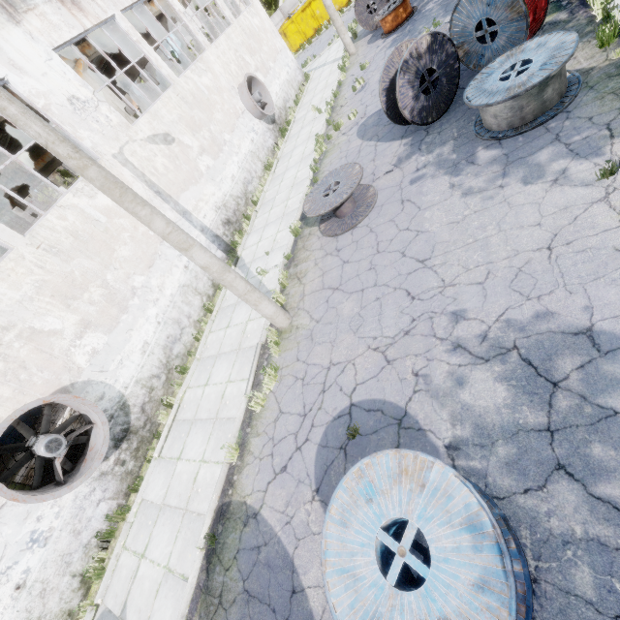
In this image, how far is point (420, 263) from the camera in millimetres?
6551

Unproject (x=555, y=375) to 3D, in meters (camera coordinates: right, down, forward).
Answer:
(3.23, 0.86, 4.08)

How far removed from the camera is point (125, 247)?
32.3ft

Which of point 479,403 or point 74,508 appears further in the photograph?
point 74,508

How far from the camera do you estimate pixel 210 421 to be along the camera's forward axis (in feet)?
26.3

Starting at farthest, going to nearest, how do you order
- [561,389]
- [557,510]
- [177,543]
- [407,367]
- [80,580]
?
[80,580] → [177,543] → [407,367] → [561,389] → [557,510]

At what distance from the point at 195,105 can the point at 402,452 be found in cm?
1590

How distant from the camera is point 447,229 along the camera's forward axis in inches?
261

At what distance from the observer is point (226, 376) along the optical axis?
871 cm

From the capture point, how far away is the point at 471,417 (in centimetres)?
442

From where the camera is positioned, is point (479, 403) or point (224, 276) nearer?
point (479, 403)

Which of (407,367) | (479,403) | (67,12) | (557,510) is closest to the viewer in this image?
(557,510)

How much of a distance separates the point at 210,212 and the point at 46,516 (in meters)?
10.8

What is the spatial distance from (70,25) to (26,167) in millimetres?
5630

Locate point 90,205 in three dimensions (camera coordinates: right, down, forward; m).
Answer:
(-6.59, -3.13, 9.31)

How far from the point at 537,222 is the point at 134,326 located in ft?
34.2

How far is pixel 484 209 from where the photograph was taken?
6289mm

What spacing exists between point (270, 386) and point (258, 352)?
4.15 feet

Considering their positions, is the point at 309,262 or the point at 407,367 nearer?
the point at 407,367

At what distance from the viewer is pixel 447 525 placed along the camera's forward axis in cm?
321

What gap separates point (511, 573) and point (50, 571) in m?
9.31

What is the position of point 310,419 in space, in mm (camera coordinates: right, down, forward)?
(10, 2168, 6113)

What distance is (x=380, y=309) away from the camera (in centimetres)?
656
